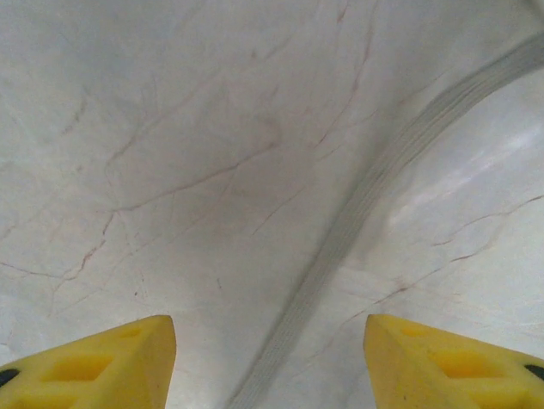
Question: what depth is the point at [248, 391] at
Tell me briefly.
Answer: 13.9 cm.

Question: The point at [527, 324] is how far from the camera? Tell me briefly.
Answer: Somewhere near 12.1 cm.

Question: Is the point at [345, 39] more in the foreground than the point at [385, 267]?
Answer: yes

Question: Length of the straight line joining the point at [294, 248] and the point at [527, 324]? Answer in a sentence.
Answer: My estimate is 8.9 cm.

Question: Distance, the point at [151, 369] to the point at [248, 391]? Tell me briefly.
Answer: Roughly 7.6 cm in a straight line.

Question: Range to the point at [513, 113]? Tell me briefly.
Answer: About 9.6 cm.

